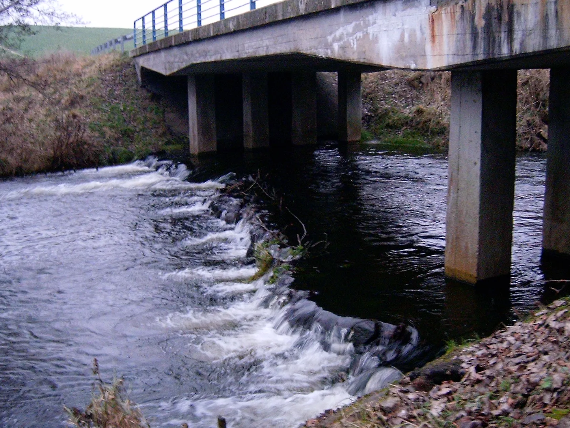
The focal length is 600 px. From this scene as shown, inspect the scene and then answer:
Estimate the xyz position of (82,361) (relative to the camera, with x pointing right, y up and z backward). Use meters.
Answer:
(-2.41, -1.76, -7.14)

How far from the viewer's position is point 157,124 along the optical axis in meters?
25.3

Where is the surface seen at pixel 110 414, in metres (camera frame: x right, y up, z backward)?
(-1.29, -1.48, -4.43)

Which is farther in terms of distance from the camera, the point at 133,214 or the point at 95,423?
the point at 133,214

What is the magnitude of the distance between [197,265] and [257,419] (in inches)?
203

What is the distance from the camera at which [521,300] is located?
7.45 meters

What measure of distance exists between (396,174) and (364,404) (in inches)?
494

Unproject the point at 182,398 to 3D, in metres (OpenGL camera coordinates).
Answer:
(-1.06, -1.91, -6.19)

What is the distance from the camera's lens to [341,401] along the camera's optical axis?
18.9 feet

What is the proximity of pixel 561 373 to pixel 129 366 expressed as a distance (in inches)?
192

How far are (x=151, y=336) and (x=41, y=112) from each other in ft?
62.6

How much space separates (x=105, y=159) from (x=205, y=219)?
10.0 meters

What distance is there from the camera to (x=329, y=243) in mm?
10475

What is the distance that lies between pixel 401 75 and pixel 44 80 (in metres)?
15.8

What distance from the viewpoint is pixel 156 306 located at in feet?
28.6

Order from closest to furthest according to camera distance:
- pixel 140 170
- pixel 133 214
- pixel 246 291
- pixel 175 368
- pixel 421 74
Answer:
pixel 175 368 < pixel 246 291 < pixel 133 214 < pixel 140 170 < pixel 421 74

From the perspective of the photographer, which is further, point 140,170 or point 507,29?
point 140,170

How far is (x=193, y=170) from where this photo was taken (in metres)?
19.6

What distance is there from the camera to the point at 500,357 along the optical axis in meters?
4.51

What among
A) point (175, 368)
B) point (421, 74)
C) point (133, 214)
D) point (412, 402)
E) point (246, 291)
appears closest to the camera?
point (412, 402)

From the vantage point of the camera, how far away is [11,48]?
46.7 feet

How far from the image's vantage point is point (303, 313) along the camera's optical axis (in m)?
7.69

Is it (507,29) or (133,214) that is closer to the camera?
(507,29)
